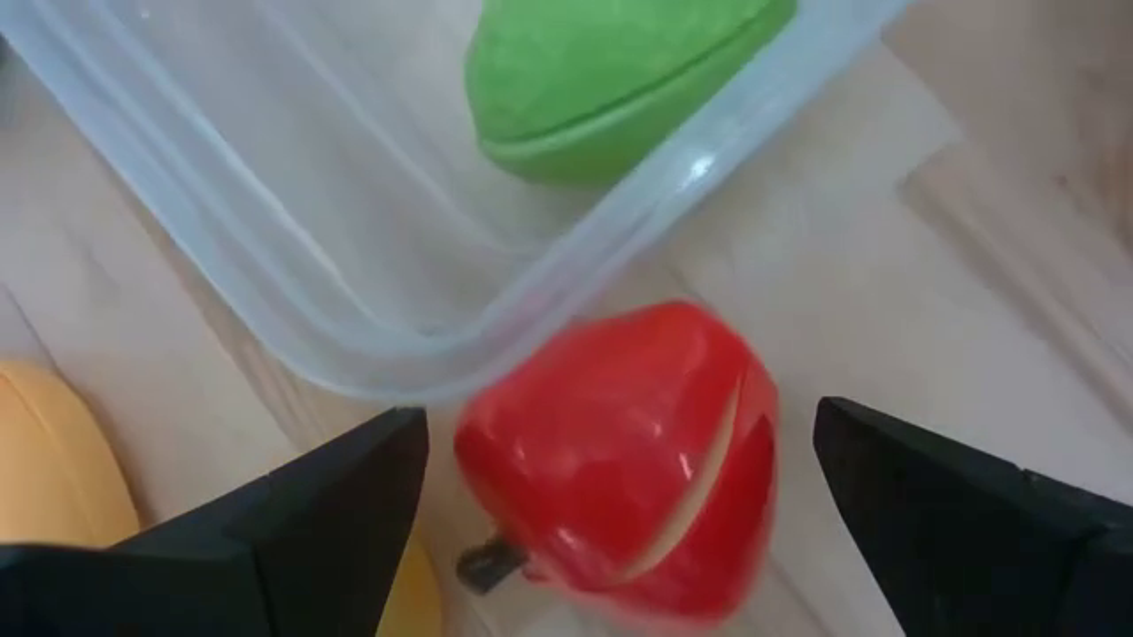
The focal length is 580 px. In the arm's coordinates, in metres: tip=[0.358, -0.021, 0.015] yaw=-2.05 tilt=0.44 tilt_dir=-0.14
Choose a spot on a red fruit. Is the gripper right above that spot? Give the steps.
Red fruit: pixel (620, 460)
Where the gripper would land: (625, 420)
Error right in the picture: about 0.000 m
Error up in the picture: about -0.003 m
Picture right, in the arm's axes = (cos(yaw), sin(yaw)) = (cos(-2.05), sin(-2.05)) = (-0.461, -0.887)
Picture up, in the arm's axes = (-sin(yaw), cos(yaw)) = (0.887, -0.461)
Move = error right * picture right + error up * picture up = 0.000 * (-0.461, -0.887) + (-0.003) * (0.887, -0.461) = (-0.003, 0.001) m
New position = tip + move = (0.358, -0.021) + (-0.003, 0.001) = (0.355, -0.020) m
Distance to move = sqrt((-0.003)^2 + 0.001^2) = 0.003 m
Lined up (within 0.02 m)? 0.003 < 0.02, so yes
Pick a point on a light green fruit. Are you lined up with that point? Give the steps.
Light green fruit: pixel (611, 71)
Where the gripper would land: (625, 420)
Error right in the picture: about -0.002 m
Error up in the picture: about 0.060 m
Picture right, in the arm's axes = (cos(yaw), sin(yaw)) = (cos(-2.05), sin(-2.05)) = (-0.461, -0.887)
Picture up, in the arm's axes = (-sin(yaw), cos(yaw)) = (0.887, -0.461)
Move = error right * picture right + error up * picture up = -0.002 * (-0.461, -0.887) + 0.060 * (0.887, -0.461) = (0.054, -0.026) m
New position = tip + move = (0.358, -0.021) + (0.054, -0.026) = (0.412, -0.047) m
Distance to move = sqrt(0.054^2 + (-0.026)^2) = 0.060 m
Lined up (within 0.02 m)? 0.060 >= 0.02, so no
